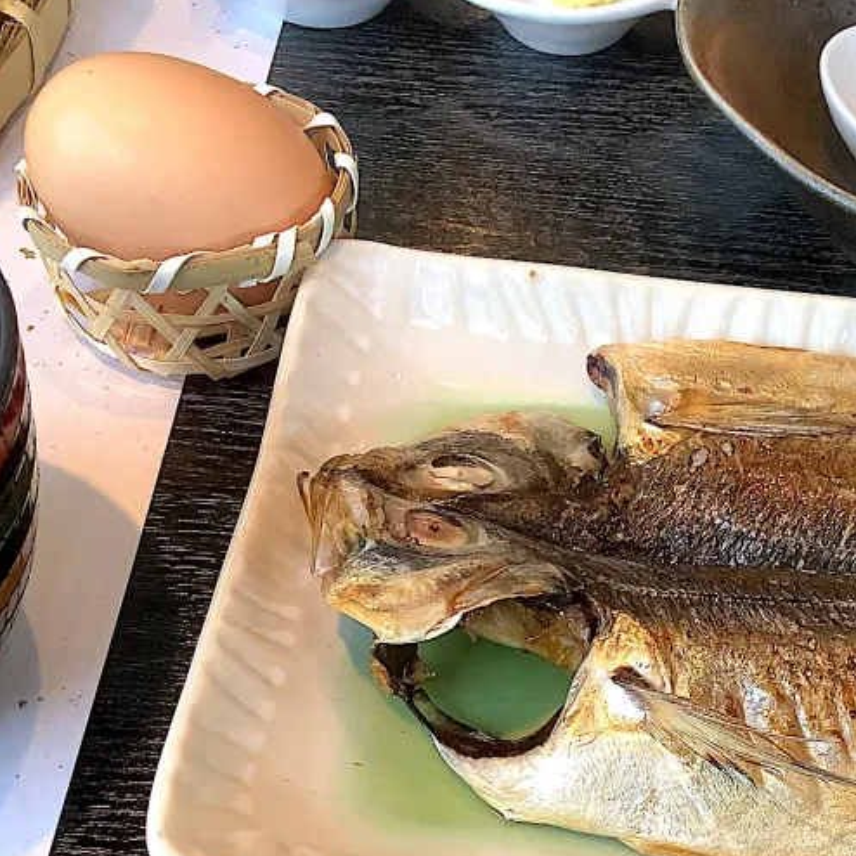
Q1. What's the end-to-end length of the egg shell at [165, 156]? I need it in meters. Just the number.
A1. 0.056

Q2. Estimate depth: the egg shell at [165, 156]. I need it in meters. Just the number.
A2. 0.296

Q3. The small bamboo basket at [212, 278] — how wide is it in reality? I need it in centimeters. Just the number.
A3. 5.5

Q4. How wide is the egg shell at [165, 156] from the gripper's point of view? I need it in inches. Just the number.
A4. 1.4

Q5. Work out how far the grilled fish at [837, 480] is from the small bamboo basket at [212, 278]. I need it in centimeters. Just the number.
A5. 11.7

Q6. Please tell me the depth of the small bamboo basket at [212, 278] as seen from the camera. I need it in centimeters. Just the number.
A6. 29.4

